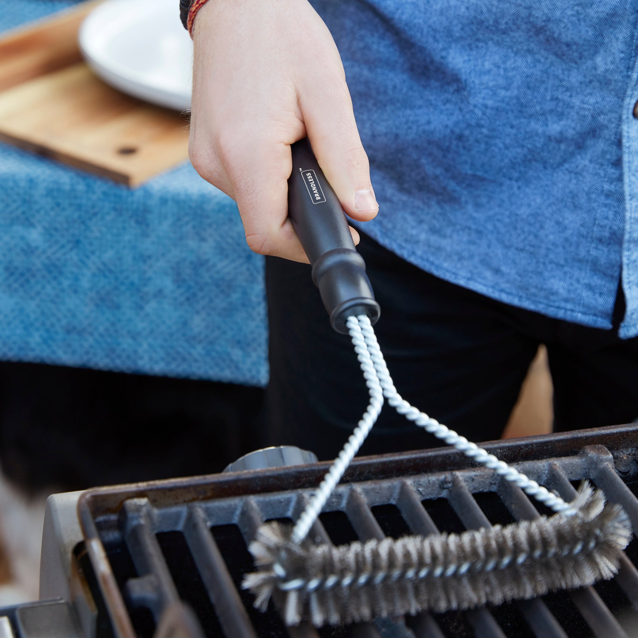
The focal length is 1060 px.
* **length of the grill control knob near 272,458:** 51 mm
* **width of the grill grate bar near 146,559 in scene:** 14 mm
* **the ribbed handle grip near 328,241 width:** 26 mm
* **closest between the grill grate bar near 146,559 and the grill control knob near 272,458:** The grill grate bar
